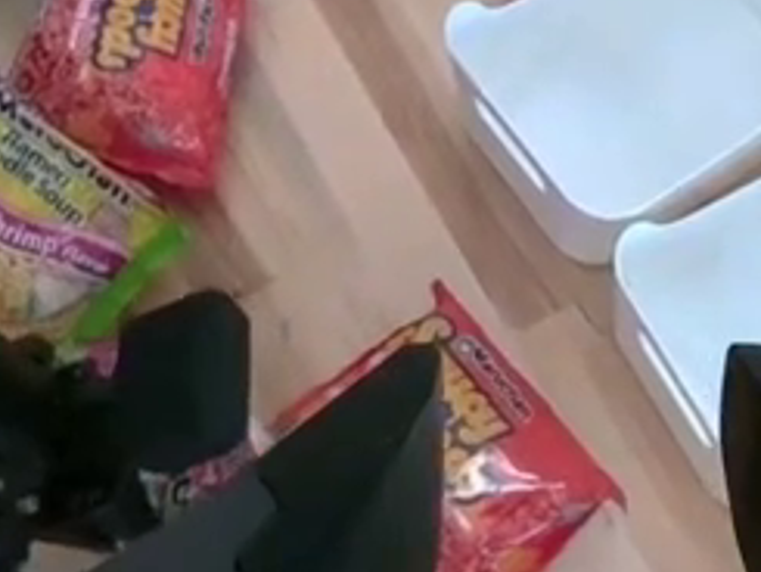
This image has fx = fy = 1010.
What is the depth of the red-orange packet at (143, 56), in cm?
51.5
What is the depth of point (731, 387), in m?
0.102
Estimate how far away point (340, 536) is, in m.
0.064
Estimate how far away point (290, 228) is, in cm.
53.1
